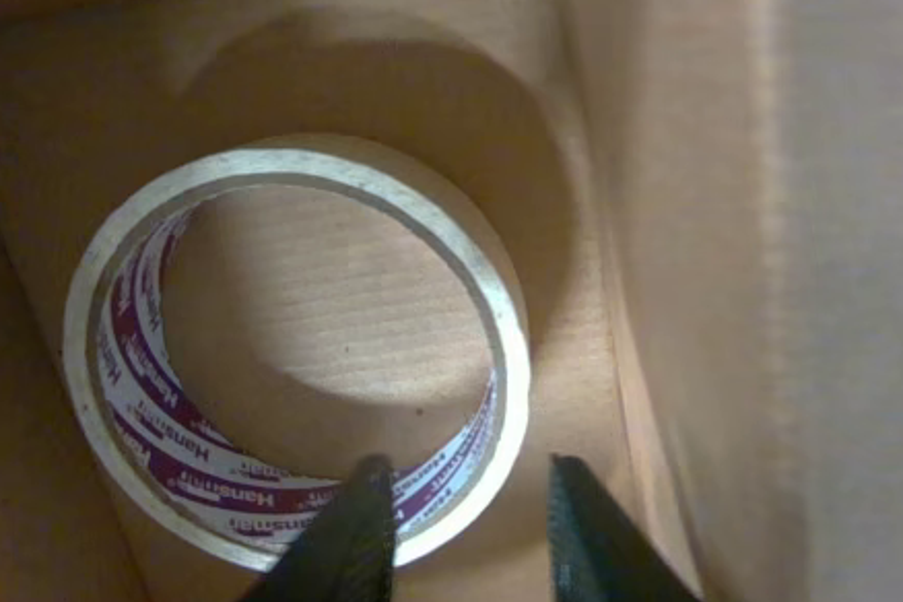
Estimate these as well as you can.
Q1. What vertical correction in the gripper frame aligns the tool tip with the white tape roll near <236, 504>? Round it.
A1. The gripper should go 4 cm down.

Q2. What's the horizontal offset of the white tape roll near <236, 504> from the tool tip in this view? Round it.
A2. Approximately 5 cm left.

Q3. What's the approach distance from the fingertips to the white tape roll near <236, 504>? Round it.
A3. That'd be 3 cm.

